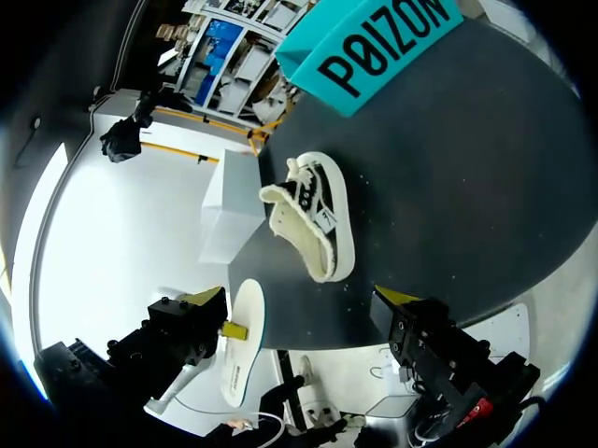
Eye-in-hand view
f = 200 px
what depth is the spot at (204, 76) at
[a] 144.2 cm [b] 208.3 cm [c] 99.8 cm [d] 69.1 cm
[b] 208.3 cm
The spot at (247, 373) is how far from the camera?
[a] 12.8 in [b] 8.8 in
[b] 8.8 in
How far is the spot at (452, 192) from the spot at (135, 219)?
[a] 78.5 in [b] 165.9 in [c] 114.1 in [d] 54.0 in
[a] 78.5 in
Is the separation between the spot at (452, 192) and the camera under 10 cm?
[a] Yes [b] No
[b] No
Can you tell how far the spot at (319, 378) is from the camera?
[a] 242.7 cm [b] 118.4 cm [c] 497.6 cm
[b] 118.4 cm
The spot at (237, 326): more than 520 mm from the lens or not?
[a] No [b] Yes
[a] No
